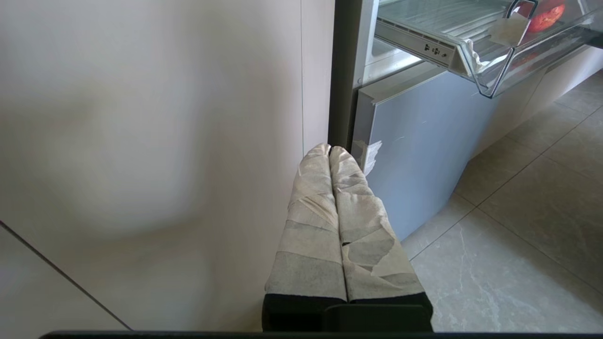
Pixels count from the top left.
farther of pixel (x=150, y=88) and pixel (x=531, y=310) ... pixel (x=531, y=310)
line length pixel (x=150, y=88) to pixel (x=112, y=117) ... 55 mm
farther item, pixel (x=172, y=143) vs pixel (x=363, y=144) ... pixel (x=363, y=144)
farther item, pixel (x=112, y=117) vs pixel (x=317, y=58) ... pixel (x=317, y=58)
lens-to-pixel (x=113, y=214) distance ... 428 mm
